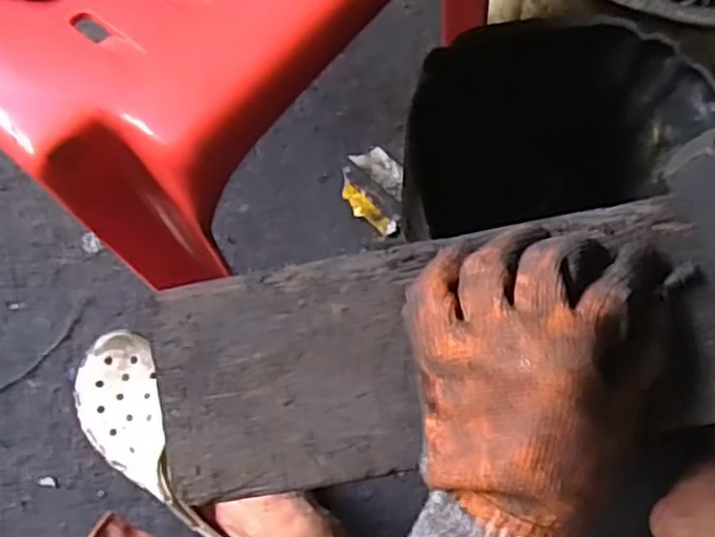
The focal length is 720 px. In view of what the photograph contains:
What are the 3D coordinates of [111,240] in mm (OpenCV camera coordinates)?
(-165, -18, 504)

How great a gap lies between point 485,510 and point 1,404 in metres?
0.635

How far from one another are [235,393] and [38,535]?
483mm

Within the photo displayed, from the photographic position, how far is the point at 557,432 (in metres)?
0.297

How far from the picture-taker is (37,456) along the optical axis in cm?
76.0

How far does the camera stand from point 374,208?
821 mm

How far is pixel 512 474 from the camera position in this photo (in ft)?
0.985

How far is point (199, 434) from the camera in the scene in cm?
38.5

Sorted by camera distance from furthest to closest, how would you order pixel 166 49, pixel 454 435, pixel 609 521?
1. pixel 609 521
2. pixel 166 49
3. pixel 454 435

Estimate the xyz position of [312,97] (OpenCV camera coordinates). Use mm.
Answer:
(-50, -203, 882)

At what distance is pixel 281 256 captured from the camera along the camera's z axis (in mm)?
828

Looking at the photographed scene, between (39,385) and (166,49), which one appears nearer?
(166,49)

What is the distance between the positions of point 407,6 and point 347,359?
63.4cm

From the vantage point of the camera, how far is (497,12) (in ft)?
2.456

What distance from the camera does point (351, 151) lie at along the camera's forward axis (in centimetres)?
83.5

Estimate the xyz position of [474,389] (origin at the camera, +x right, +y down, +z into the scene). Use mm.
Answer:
(53, 54, 314)

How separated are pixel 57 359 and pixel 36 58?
1.399 ft

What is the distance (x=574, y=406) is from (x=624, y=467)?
52.9cm

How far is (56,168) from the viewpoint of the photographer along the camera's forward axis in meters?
0.423

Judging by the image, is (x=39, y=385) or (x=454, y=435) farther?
(x=39, y=385)

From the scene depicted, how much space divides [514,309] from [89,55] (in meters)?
0.298

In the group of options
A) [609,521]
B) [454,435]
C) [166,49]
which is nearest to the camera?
[454,435]
